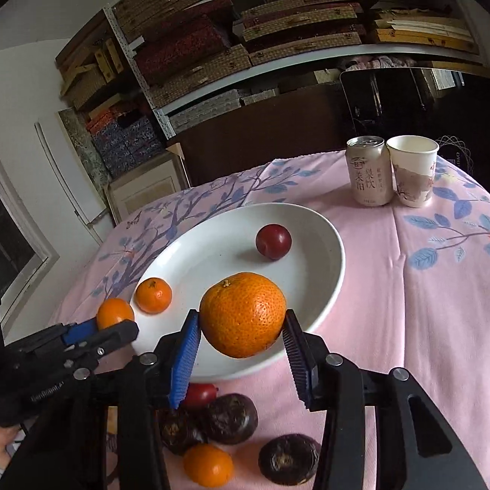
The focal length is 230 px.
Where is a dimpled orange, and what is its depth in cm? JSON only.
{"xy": [241, 310], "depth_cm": 10.6}
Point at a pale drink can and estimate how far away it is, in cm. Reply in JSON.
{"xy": [367, 153], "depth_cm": 23.9}
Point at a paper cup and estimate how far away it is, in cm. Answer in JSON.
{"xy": [413, 155], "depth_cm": 19.5}
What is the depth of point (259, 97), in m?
0.927
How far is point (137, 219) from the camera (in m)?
0.619
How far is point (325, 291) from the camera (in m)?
0.189
